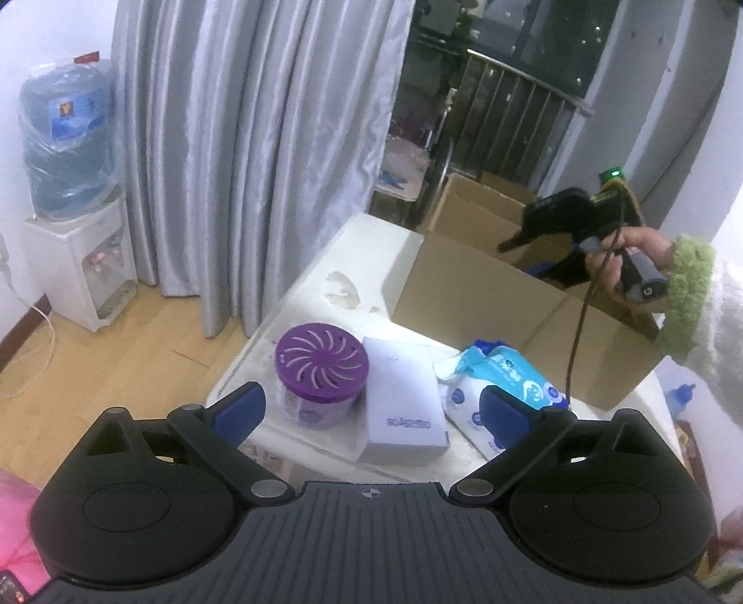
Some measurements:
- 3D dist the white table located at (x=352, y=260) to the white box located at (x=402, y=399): 0.212 m
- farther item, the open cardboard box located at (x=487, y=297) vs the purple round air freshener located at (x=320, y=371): The open cardboard box
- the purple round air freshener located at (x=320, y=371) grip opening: 0.057 m
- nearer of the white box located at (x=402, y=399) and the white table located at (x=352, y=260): The white box
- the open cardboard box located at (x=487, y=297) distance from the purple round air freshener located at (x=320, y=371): 0.161 m
